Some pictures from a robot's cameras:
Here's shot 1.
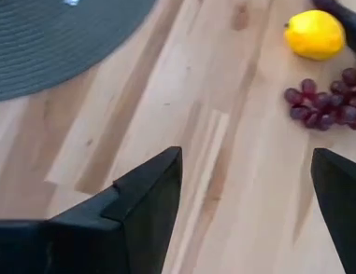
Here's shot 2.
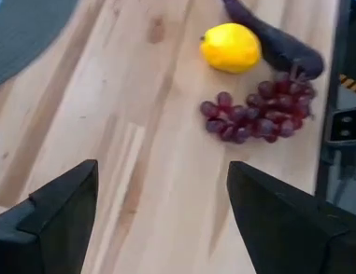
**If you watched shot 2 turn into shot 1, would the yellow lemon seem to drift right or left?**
right

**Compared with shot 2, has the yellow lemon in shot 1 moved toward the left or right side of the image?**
right

